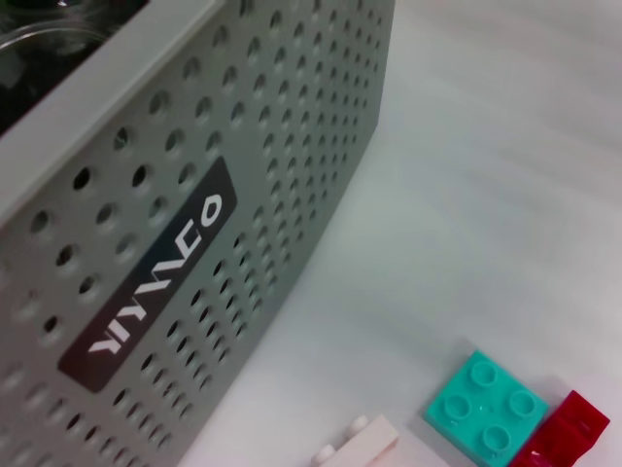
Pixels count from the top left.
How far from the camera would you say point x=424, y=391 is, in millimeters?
222 mm
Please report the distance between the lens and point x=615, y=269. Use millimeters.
245 mm
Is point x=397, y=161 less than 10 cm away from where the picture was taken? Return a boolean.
false
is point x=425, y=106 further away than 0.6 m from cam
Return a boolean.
false
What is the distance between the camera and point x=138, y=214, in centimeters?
11.8 cm
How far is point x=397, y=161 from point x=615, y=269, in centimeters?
10.3 cm
